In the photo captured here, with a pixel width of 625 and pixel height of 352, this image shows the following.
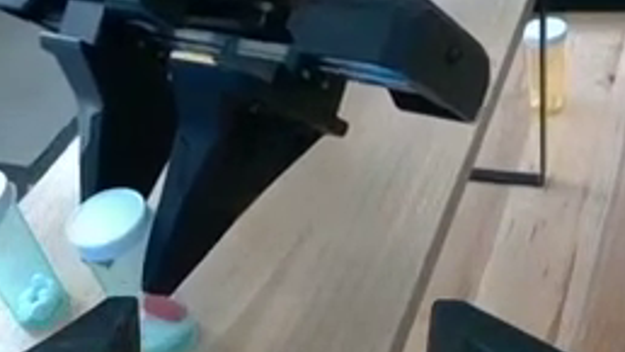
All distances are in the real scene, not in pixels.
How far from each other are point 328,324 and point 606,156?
316 mm

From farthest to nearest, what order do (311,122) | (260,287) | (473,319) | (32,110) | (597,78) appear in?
(32,110)
(597,78)
(260,287)
(311,122)
(473,319)

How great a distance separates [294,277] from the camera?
291 mm

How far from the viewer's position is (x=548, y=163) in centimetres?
53.0

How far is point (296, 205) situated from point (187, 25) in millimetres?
115

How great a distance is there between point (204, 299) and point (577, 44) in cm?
43.4

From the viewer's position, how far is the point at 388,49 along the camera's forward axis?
0.708 feet

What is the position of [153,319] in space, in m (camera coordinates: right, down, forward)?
(-0.055, 0.049, 0.265)

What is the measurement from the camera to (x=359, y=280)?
0.932 ft

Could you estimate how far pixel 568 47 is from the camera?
623mm

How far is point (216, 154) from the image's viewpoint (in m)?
0.233

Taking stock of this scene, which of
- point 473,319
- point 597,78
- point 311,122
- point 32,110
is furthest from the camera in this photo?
point 32,110

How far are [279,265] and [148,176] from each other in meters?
0.060

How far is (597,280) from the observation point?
1.474ft

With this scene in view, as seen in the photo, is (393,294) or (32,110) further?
(32,110)

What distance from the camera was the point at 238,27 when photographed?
0.225 m

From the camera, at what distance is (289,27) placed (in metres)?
0.228

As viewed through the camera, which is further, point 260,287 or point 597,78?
point 597,78

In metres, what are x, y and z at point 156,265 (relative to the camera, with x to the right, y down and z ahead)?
(-0.048, 0.028, 0.238)

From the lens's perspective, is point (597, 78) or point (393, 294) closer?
point (393, 294)

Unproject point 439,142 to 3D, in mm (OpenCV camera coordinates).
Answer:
(52, -14, 334)

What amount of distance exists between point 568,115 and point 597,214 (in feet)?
0.326

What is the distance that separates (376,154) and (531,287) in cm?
16.8
